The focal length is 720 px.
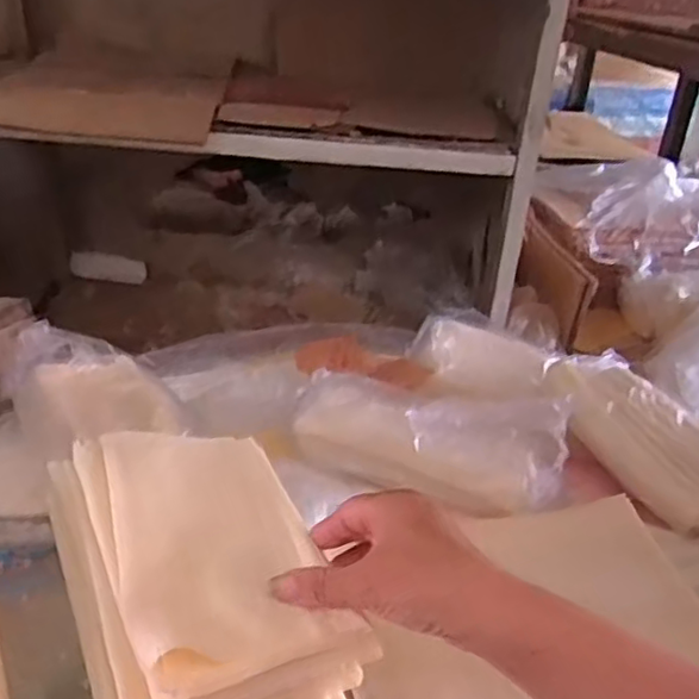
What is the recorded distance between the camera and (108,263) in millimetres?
1372

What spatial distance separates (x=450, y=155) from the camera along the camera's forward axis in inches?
35.71

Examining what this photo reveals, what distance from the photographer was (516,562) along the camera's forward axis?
0.731 m

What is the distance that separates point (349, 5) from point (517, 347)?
60.2 centimetres

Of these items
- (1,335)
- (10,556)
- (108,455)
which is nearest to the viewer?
(108,455)

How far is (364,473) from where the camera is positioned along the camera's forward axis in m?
0.728

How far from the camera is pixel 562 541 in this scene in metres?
0.716

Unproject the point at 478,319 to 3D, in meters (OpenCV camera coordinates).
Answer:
(0.171, -0.035, 0.966)

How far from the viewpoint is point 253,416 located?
880 millimetres

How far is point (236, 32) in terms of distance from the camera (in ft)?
4.044

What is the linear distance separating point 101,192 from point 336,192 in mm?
420

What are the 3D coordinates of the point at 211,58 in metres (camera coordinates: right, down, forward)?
(-0.218, -0.453, 1.251)

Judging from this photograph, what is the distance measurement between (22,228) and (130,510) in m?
1.069

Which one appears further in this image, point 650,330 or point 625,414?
point 650,330

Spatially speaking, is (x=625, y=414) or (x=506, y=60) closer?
(x=625, y=414)

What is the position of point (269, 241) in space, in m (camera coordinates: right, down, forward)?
(-0.144, -0.190, 1.383)

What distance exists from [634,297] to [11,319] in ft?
3.128

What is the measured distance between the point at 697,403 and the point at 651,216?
538 mm

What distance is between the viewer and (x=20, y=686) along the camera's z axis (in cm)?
43.3

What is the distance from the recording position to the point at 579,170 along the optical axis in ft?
4.670

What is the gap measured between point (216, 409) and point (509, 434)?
1.216 ft

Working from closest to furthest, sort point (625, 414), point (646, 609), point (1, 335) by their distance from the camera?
point (646, 609)
point (625, 414)
point (1, 335)

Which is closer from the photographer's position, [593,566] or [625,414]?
[593,566]
